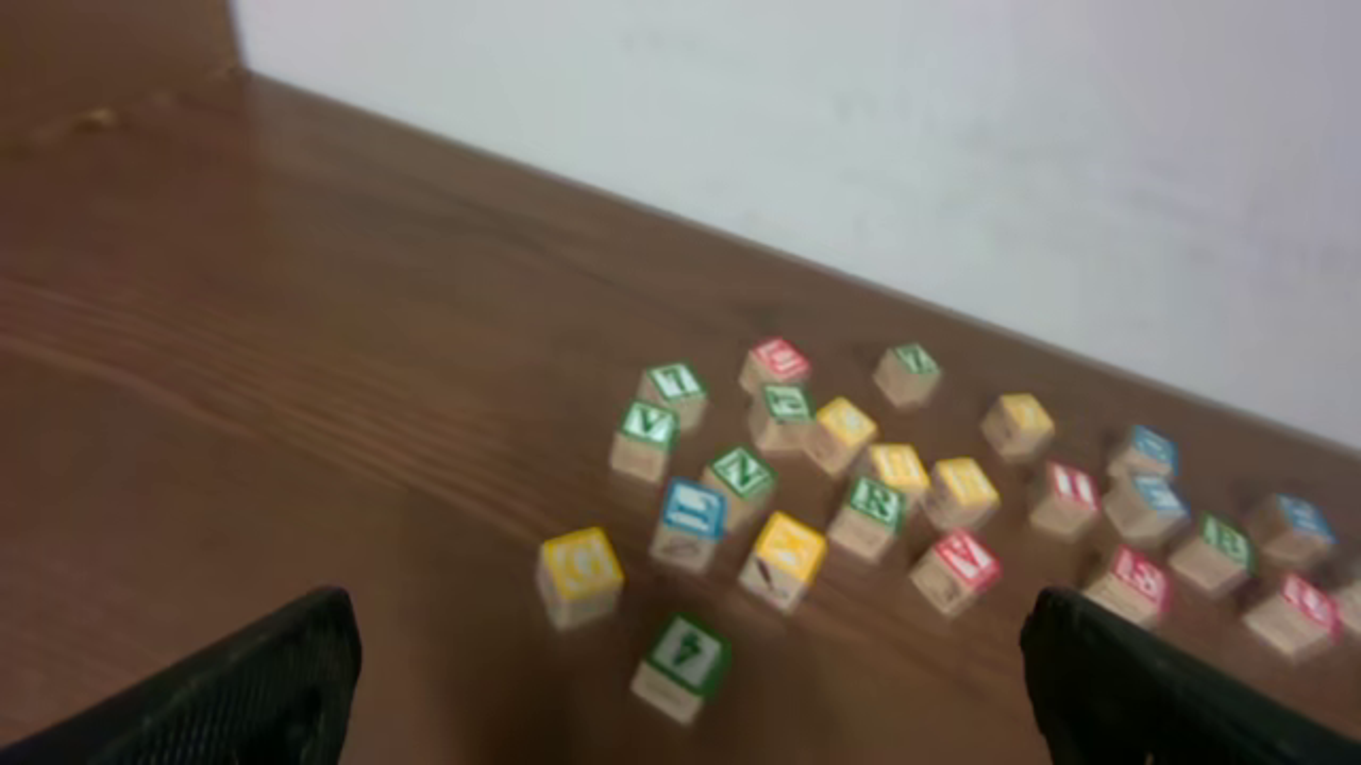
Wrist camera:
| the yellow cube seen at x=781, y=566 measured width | 3.2 centimetres |
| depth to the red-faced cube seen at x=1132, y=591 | 38.1 centimetres |
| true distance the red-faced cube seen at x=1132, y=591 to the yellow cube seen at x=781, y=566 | 20.8 centimetres |
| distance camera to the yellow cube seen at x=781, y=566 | 33.8 centimetres |
